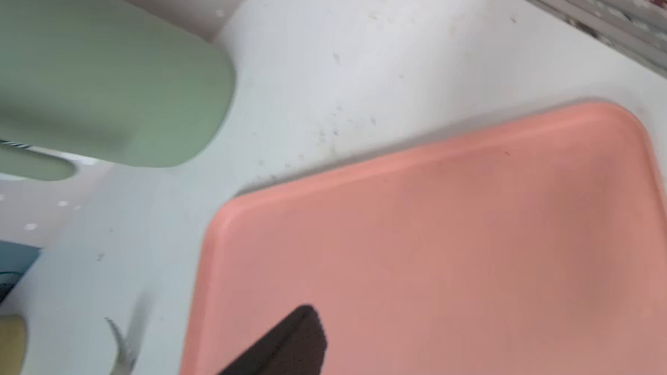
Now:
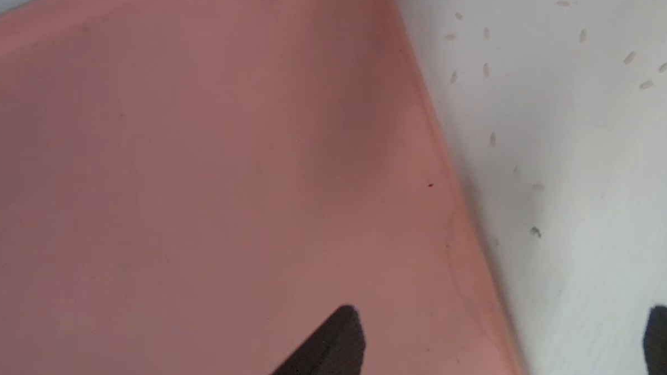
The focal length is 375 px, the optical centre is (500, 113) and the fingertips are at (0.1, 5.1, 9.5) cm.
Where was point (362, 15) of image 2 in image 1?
[629, 190]
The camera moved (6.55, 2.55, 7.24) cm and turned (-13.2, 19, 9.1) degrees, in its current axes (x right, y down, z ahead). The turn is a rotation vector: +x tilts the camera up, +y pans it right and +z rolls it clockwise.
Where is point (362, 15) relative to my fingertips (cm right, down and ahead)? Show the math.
In image 1: (629, 190)
Lens distortion: small
Corrected for the turn = (629, 190) rotated by (13.2, -19, -9.1) degrees = (502, 90)
Disparity in x = 502 − 362 = 140 px
Pixels from centre = 502 − 500 = 2 px
Depth = (focal length × move right − pixels from centre × move ahead) / disparity = (375 × 6.55 − 2 × 7.24) / 140 = (2456.25 − 14.48) / 140 = 2441.77 / 140 = 17.4 cm
Right of the camera ≈ -6.5 cm
Down from the camera ≈ -4.2 cm
From the fingertips = (right, down, depth) − fingertips = (-6.5, -4.2, 17.4) − (0.1, 5.1, 9.5) = (-6.6, -9.3, 7.9) cm
Would closing now pinch that exact spot? no
